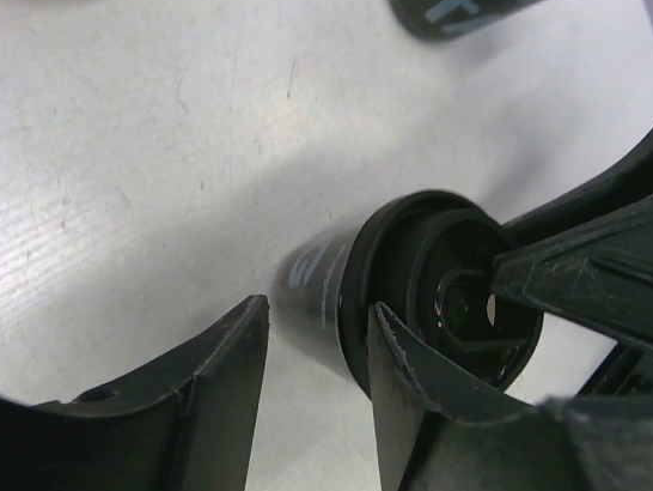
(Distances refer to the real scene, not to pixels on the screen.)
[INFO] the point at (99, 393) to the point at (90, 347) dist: 5.8 in
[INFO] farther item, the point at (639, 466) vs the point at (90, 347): the point at (90, 347)
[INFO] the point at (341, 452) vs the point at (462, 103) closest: the point at (341, 452)
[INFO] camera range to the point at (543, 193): 13.8 in
